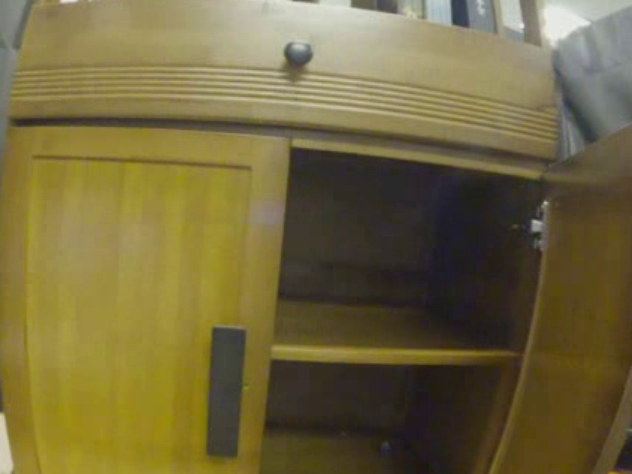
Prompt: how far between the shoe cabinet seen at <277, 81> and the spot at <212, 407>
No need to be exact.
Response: 35 cm

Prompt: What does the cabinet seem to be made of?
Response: It seems to be made of wood or a wood-look material.

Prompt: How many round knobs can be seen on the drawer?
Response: Just one

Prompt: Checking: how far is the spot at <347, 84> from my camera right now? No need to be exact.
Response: 44 cm

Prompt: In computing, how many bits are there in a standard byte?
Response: Eight bits

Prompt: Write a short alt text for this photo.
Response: A brown cabinet with its right door open, showing mostly empty shelf space inside.

